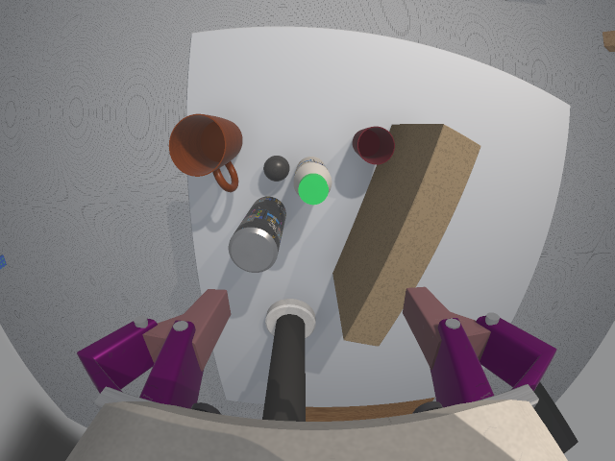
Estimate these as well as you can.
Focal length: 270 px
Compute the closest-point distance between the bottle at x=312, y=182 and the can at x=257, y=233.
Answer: Roughly 4 centimetres.
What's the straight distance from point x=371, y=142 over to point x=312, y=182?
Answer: Roughly 15 centimetres.
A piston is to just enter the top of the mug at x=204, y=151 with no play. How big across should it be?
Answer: Roughly 7 centimetres.
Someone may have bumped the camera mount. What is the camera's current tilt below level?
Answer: Roughly 68 degrees.
